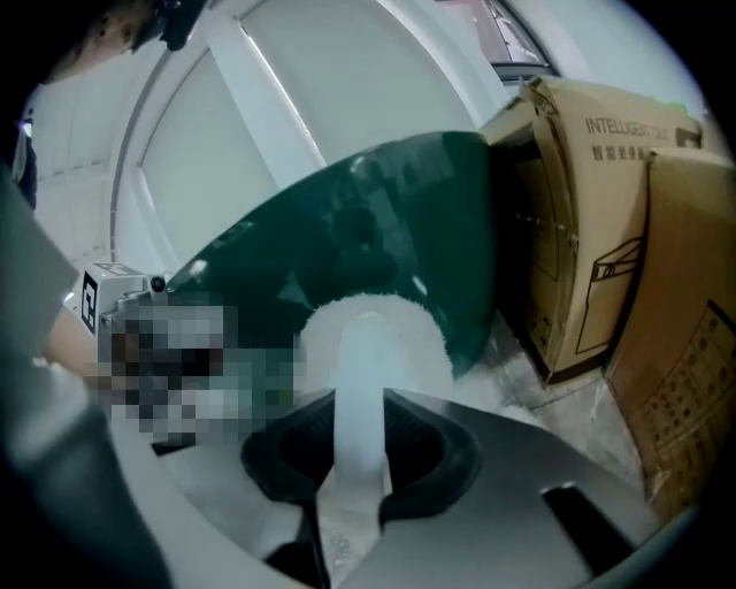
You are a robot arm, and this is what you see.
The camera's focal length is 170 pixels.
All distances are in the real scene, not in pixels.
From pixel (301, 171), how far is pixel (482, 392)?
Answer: Approximately 104.3 cm.
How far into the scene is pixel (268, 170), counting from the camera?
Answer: Around 74.0 cm.
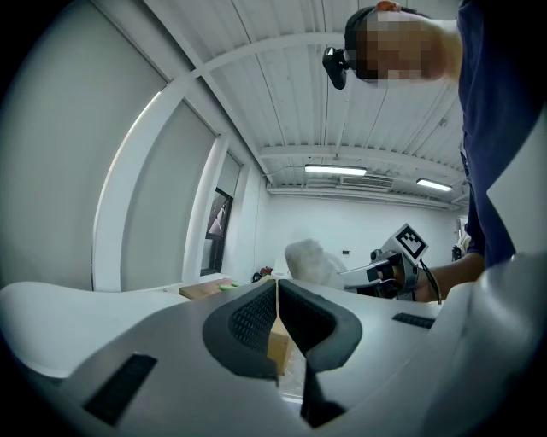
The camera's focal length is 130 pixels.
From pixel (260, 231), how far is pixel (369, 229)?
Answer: Approximately 280.8 cm.
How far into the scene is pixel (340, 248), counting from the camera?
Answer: Around 299.4 cm.
